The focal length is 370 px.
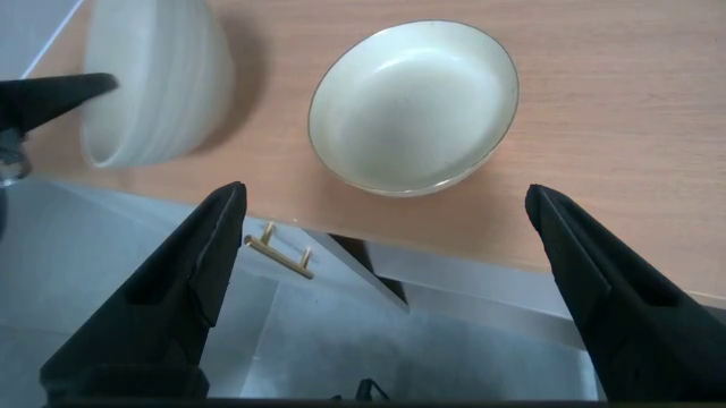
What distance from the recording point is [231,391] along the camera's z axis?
40.45 inches

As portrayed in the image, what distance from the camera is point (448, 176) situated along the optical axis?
0.834 feet

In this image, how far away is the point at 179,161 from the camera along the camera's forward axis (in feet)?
1.138

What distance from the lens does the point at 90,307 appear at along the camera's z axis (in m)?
0.552

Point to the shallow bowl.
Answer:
(414,108)

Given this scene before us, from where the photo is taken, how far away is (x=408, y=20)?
344 millimetres

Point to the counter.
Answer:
[614, 113]

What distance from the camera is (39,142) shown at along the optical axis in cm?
44.0

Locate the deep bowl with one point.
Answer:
(159, 78)
